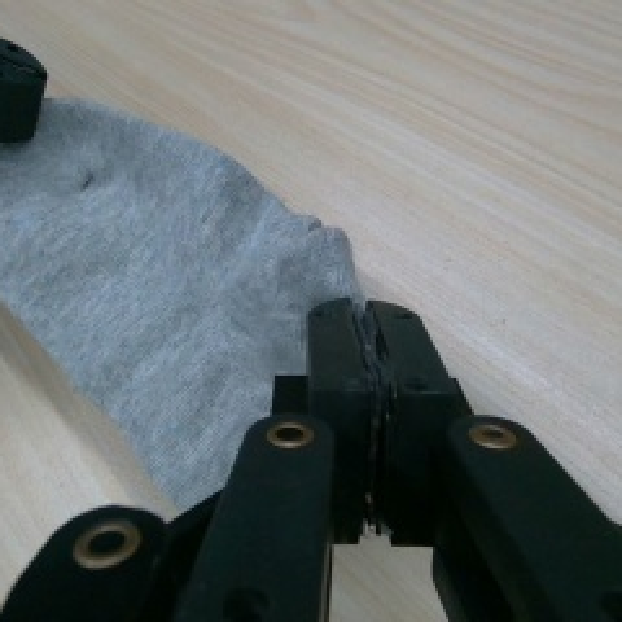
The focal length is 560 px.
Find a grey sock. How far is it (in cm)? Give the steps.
Pixel: (149, 260)
Opposite edges: (60, 362), (214, 150)
Span in the image = sqrt((214 - 60)^2 + (362 - 150)^2) = 262 px
Real span ≈ 7.3 cm
Depth = focal length * real span / span in the image = 560 * 7.3 / 262 = 15.6 cm
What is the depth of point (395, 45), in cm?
24.5
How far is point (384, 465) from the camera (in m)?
0.08
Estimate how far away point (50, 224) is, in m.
0.17
